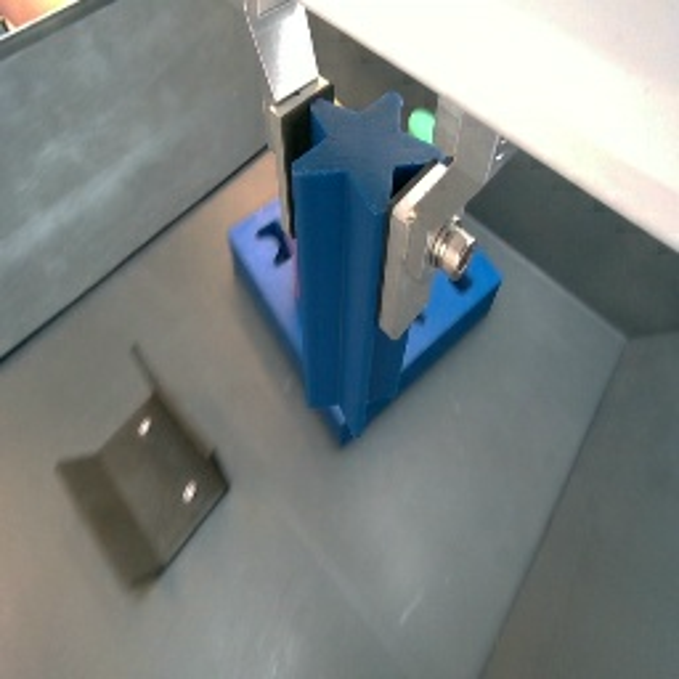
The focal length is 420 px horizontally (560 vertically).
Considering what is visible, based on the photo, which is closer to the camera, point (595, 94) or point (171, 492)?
point (595, 94)

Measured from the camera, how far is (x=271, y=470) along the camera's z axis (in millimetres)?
421

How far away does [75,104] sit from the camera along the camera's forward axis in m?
0.495

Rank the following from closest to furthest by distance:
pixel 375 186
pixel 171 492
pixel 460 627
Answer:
pixel 375 186 → pixel 460 627 → pixel 171 492

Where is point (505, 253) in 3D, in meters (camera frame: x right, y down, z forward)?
(0.230, -0.086, 0.546)

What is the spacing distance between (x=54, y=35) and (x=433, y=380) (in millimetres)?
536

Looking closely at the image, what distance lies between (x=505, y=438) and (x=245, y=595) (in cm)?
28.7

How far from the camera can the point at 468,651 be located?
357 mm

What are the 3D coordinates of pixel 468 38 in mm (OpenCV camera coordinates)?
(24, -40, 73)

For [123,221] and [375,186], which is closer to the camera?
[375,186]

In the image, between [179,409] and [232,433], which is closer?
[179,409]

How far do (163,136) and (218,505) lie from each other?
0.373 m

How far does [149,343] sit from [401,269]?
43.9cm

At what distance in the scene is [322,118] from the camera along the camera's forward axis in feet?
0.431

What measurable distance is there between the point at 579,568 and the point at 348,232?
356 mm

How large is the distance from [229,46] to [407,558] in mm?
560

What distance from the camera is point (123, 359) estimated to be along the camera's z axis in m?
0.472

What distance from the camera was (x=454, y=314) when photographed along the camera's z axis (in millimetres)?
445

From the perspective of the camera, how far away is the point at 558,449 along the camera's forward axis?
436 millimetres

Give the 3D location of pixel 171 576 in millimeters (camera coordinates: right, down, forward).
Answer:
(-148, 164, 378)

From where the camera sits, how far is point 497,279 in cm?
46.5

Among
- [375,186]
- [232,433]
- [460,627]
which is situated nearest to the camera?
[375,186]

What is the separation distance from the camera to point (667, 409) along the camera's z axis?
0.396 metres
